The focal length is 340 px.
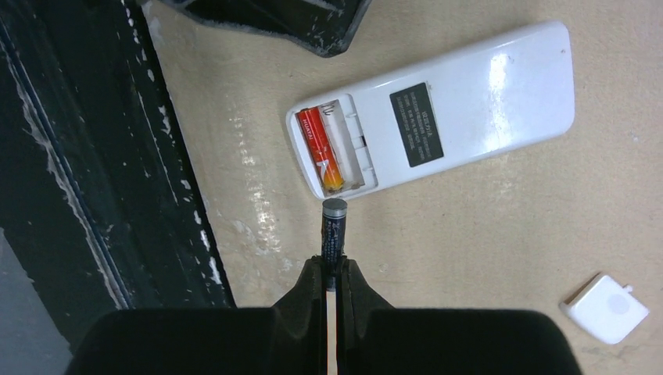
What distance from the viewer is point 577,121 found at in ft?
0.58

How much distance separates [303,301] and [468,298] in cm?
16.7

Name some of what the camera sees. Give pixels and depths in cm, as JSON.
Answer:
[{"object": "remote control", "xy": [461, 101], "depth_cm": 15.6}, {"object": "black label", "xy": [417, 113], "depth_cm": 15.8}]

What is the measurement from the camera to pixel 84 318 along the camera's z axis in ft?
0.70

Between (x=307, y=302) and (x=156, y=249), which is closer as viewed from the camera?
(x=307, y=302)

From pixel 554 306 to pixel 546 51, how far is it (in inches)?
6.41

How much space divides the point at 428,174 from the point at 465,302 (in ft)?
0.34

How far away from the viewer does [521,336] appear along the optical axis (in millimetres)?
32

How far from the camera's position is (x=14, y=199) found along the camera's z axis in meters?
0.18

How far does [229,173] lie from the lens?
0.19m

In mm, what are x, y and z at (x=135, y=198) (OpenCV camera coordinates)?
(-113, 3, 188)

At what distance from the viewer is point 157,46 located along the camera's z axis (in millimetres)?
163

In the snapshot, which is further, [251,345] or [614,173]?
[614,173]

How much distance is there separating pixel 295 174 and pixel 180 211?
0.227 feet

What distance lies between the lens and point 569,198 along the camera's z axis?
0.19 metres

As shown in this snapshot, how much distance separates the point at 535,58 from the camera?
14.9cm

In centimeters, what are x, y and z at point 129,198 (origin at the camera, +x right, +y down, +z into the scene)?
(-11.6, 0.3, 18.8)

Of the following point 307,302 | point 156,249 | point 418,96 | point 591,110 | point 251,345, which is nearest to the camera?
point 251,345
